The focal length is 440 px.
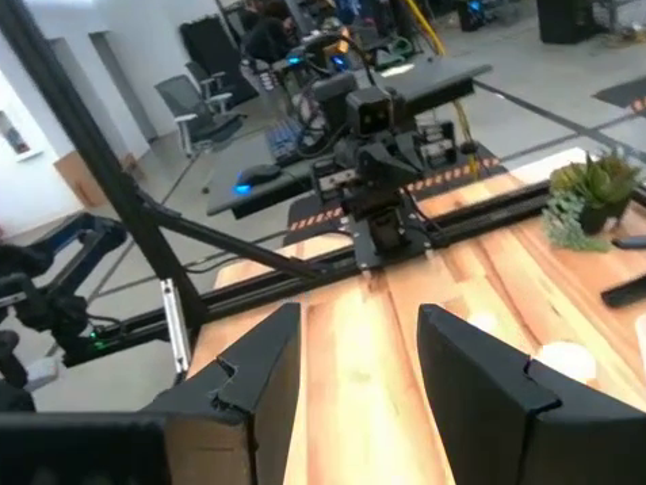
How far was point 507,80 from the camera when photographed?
156.93 inches

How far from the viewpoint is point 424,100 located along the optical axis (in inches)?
41.15

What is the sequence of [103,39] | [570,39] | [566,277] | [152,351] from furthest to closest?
[103,39] → [570,39] → [152,351] → [566,277]

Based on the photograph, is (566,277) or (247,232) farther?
(247,232)

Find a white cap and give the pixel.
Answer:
[566, 363]

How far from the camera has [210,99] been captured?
4076 mm

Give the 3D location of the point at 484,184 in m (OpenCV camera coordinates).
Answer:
(0.309, -0.110, 0.839)

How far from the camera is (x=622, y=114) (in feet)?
8.84

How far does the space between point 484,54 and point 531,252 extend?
5000mm

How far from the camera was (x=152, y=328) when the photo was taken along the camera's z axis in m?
0.79

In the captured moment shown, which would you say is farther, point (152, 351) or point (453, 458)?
point (152, 351)

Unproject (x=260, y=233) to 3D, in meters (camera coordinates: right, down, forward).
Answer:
(-0.419, -0.059, 2.965)

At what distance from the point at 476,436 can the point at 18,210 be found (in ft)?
19.19

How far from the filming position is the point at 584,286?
0.54 m

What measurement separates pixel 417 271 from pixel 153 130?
5.57 metres

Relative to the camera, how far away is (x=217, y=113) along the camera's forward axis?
13.724 feet

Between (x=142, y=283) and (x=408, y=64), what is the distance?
2552 millimetres

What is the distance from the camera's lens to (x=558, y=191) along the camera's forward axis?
609 millimetres
